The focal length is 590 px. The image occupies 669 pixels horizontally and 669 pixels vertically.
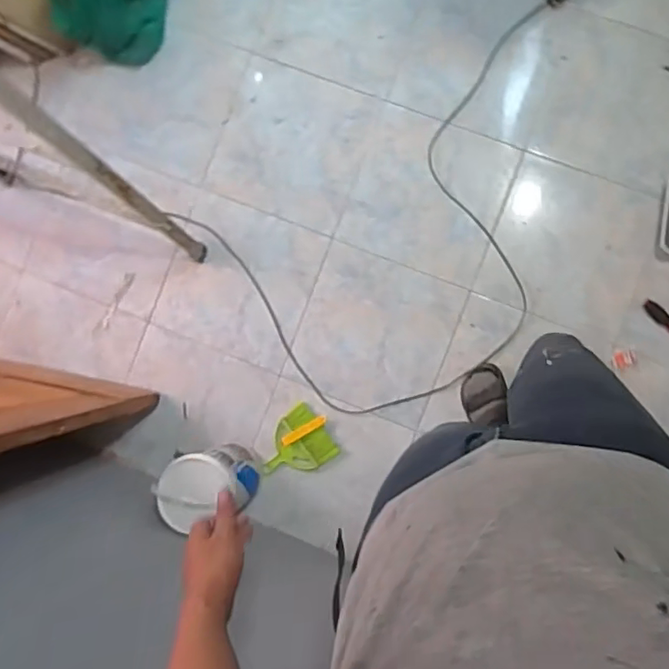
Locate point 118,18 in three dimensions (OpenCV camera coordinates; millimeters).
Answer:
(-538, -820, 1542)

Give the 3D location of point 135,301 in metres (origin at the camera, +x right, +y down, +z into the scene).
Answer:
(-0.523, -0.105, 1.709)

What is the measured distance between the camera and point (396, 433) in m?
1.572

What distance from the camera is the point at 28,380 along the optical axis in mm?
1572

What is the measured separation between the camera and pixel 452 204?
1.489 m

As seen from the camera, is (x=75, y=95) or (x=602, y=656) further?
(x=75, y=95)

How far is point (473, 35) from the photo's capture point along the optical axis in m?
1.436

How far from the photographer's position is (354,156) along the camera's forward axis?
1526 mm

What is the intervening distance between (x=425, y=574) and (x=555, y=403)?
1.274ft

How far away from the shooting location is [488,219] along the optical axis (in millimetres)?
1466

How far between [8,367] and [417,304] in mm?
1045

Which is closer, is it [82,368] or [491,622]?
[491,622]

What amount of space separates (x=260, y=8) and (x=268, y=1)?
0.030m

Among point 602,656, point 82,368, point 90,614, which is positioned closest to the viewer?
point 602,656

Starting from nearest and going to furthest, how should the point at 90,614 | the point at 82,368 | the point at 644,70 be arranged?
1. the point at 90,614
2. the point at 644,70
3. the point at 82,368

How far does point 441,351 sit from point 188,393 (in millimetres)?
705

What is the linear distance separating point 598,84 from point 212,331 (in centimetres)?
121.6

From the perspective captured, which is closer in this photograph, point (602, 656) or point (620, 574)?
point (602, 656)

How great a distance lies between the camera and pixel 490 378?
1422 mm

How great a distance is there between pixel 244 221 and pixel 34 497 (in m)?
0.804

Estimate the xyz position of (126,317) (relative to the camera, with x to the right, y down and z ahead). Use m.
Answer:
(-0.547, -0.059, 1.716)

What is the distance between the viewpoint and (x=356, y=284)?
156.0 centimetres

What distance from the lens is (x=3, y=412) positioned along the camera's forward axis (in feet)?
4.454
